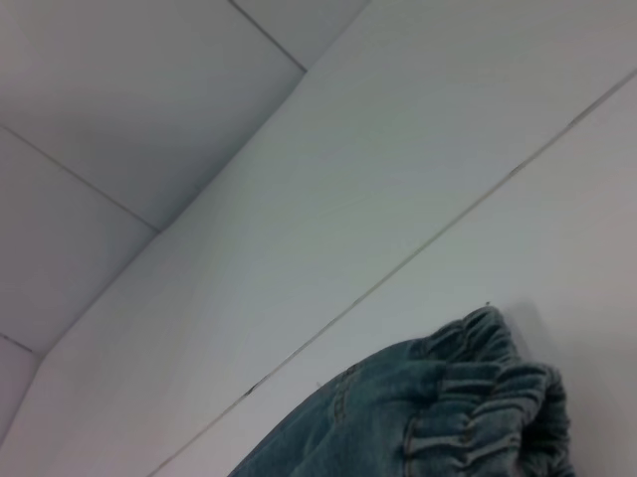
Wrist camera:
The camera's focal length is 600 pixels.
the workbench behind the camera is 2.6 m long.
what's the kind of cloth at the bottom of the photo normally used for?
it looks like denim, which is normally used for making clothes.
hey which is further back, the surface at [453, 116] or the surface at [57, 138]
The surface at [57, 138].
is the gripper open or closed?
can't tell, as no gripper is visible in the photo.
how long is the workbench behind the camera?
2.6 m long
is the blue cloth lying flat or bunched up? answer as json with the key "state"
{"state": "bunched up"}
